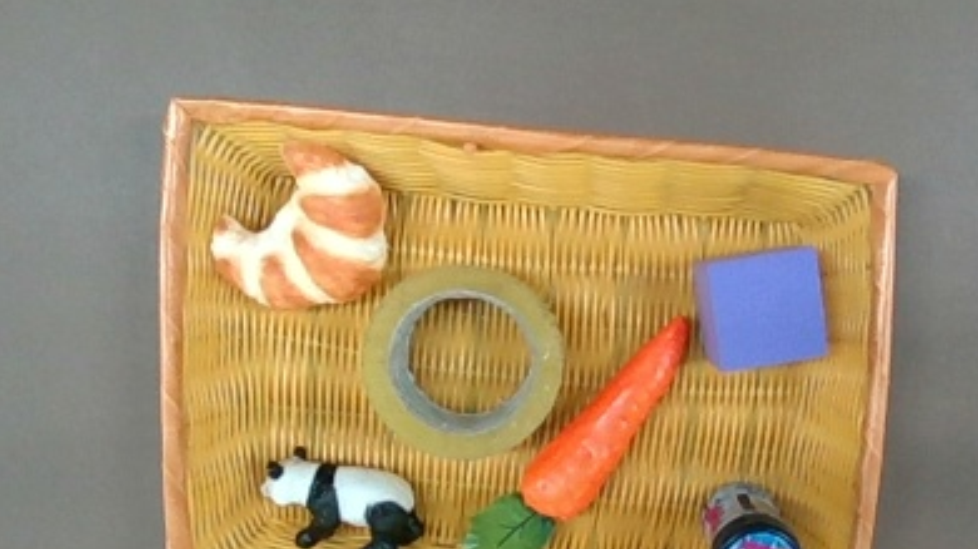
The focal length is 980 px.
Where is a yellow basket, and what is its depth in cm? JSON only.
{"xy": [600, 219], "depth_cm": 58.3}
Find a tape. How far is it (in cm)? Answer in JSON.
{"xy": [432, 429], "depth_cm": 55.1}
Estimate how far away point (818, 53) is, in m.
0.577
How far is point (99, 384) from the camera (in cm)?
59.3
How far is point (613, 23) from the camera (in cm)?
57.3
